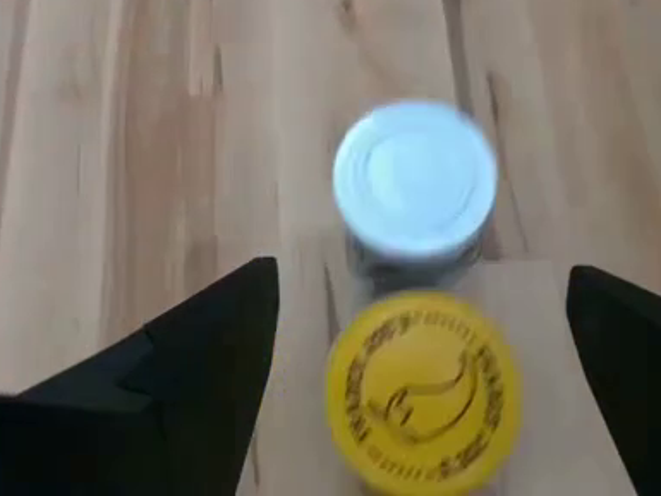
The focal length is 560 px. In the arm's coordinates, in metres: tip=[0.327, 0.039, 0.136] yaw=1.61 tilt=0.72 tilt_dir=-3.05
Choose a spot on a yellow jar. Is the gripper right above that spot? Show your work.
Yellow jar: at (424, 381)
Spot straight below the gripper: (423, 311)
Gap right in the picture ≈ 0.000 m
Gap up in the picture ≈ -0.017 m
Picture right, in the arm's axes = (cos(yaw), sin(yaw)) = (cos(1.61), sin(1.61)) = (-0.039, 0.999)
Picture up, in the arm's axes = (-sin(yaw), cos(yaw)) = (-0.999, -0.039)
Move = gap right * picture right + gap up * picture up = 0.000 * (-0.039, 0.999) + (-0.017) * (-0.999, -0.039) = (0.017, 0.001) m
New position = tip + move = (0.327, 0.039) + (0.017, 0.001) = (0.344, 0.040) m
Length of the move = sqrt(0.017^2 + 0.001^2) = 0.017 m
Lined up (within 0.02 m)? 0.017 < 0.02, so yes
